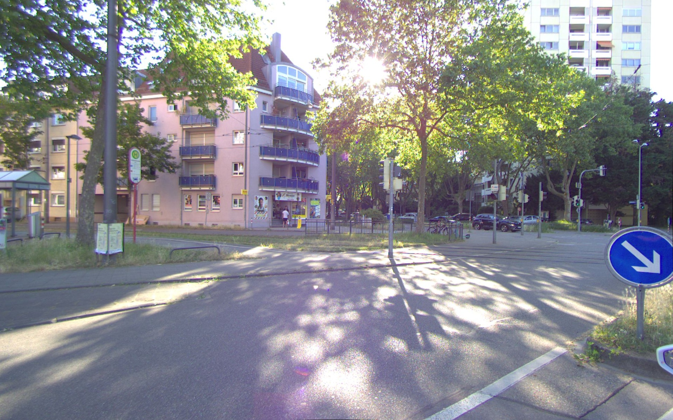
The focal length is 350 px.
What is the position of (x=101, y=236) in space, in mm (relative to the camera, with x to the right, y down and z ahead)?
(-6936, 664, 10078)

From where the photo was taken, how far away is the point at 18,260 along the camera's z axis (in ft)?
31.5

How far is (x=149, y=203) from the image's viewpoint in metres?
33.5

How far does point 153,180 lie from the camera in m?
33.3

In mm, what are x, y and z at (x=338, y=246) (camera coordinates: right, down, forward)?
(-46, 1386, 14466)

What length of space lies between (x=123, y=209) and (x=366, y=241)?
37019 mm

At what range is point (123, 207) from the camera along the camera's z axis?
41.8m

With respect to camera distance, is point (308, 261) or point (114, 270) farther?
point (308, 261)

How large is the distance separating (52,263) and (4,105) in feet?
111

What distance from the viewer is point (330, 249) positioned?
561 inches

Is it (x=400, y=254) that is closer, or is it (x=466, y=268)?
(x=466, y=268)

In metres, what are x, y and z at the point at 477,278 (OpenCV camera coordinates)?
(3.34, 1.53, 8.31)

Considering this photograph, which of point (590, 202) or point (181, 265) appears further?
point (590, 202)

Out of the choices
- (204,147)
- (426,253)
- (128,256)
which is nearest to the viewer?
(128,256)

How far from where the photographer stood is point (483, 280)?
8.11m

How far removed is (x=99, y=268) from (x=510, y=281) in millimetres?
10396

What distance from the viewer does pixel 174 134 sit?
33.0 metres

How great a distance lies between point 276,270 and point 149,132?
82.8 feet

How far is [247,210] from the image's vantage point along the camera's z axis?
101 feet

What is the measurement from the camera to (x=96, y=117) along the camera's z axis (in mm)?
12243

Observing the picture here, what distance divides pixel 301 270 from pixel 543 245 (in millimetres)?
13535

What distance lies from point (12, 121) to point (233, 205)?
23.0 meters

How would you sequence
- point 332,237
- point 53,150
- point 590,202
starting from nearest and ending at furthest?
point 332,237
point 53,150
point 590,202
